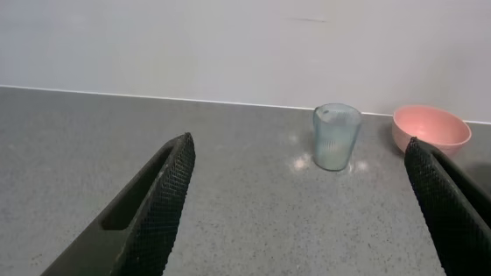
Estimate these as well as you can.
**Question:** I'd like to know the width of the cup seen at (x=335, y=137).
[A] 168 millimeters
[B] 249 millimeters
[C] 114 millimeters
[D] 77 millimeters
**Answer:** D

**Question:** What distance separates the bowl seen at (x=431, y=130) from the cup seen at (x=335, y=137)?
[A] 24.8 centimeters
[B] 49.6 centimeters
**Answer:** A

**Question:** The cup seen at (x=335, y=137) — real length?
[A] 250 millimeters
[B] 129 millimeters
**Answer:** B

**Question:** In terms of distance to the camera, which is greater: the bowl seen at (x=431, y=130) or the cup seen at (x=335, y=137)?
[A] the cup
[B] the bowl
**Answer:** B

